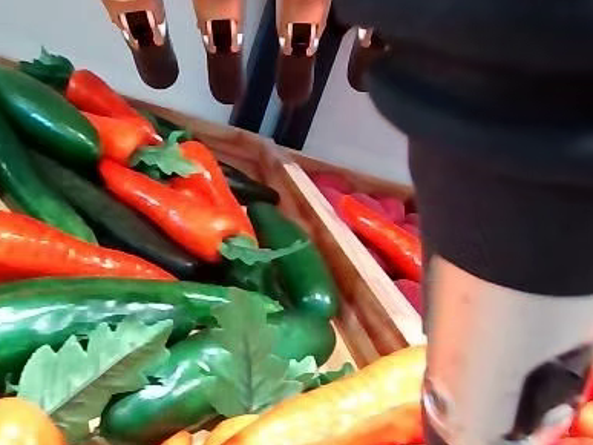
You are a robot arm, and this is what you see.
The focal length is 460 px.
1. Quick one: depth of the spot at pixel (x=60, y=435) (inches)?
That's 6.8 in.
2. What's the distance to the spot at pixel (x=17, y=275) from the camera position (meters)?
Depth: 0.226 m.
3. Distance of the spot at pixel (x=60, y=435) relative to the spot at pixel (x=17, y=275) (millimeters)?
Roughly 91 mm in a straight line.
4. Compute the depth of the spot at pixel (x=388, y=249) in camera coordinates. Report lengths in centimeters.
Maybe 40.0 cm.
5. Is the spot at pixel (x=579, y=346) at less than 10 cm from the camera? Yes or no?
Yes.
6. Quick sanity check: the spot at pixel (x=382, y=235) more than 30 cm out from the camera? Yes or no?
Yes.
